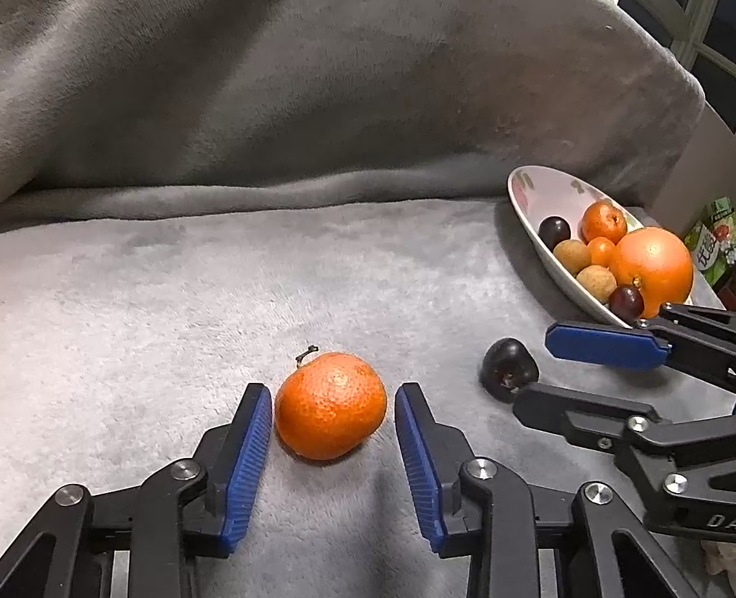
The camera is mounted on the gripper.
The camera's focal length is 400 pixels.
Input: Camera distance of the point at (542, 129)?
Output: about 274 mm
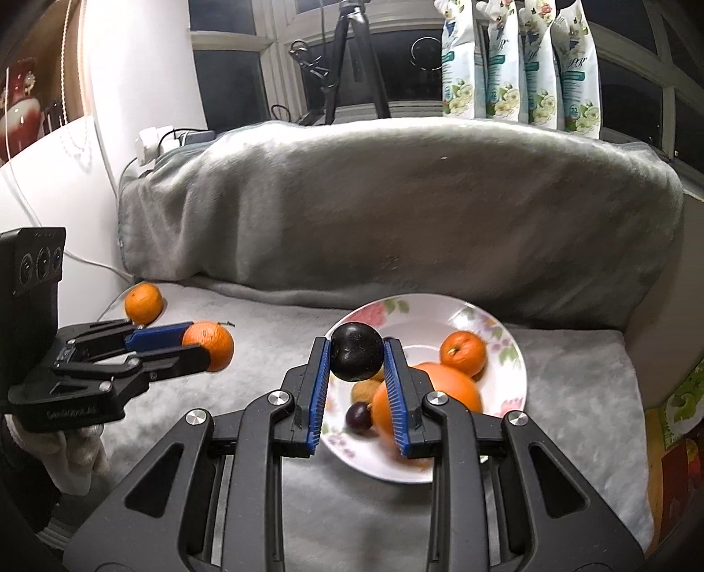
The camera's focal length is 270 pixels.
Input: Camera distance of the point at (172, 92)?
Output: about 431 mm
